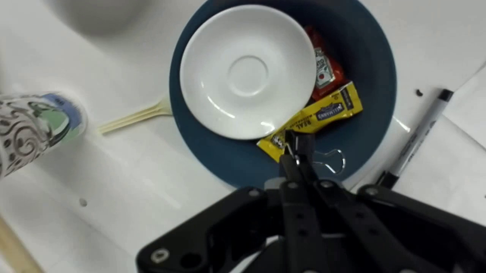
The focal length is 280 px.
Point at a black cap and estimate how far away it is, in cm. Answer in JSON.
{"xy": [446, 94], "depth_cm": 23.7}
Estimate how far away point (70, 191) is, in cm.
38.6
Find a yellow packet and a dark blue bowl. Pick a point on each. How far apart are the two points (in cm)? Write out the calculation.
Yellow packet: pixel (336, 107), depth ≈ 24.3 cm
Dark blue bowl: pixel (233, 158), depth ≈ 26.8 cm
Offset in the image plane ≈ 10.2 cm
Depth offset = 26.8 - 24.3 = 2.5 cm
Distance = √(offset in the image plane² + depth offset²) = √(10.2² + 2.5²) = 10.5 cm
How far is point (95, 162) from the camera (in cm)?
35.9
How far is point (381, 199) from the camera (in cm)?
11.5
